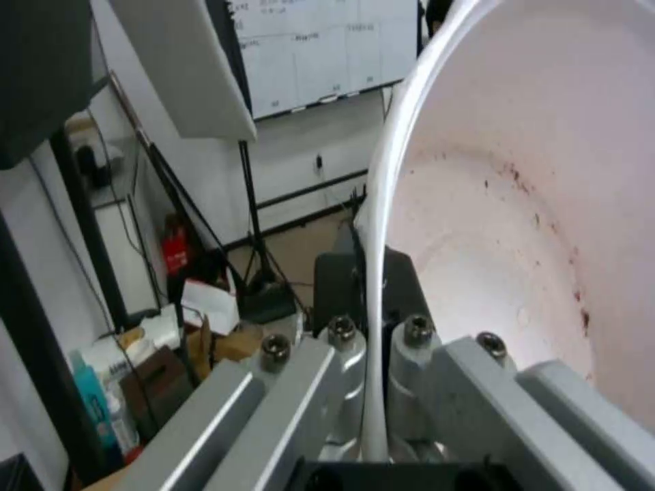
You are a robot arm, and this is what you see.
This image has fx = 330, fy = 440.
Question: Say whether the point at column 583, row 124 sits closer to the lens than the point at column 216, row 176 does.
Answer: Yes

Question: Give me the range from the camera to the point at column 297, row 143. In feet, please.
Answer: 9.7

Question: I'm trying to figure out if the point at column 261, row 103 or the point at column 273, row 294 is closer to the camera. Which?
Answer: point at column 273, row 294

Question: Guess how far the point at column 288, row 53 is from the lens. In feet, please.
Answer: 8.5

Question: Can you tell if the point at column 245, row 329 is more than 4 ft away from the camera?
Answer: Yes

Question: The point at column 261, row 103 and the point at column 288, row 53: distance (feet)?
Answer: 1.2

Question: Can you measure the point at column 245, row 329 to the point at column 583, row 124 (feet)?
Answer: 6.1

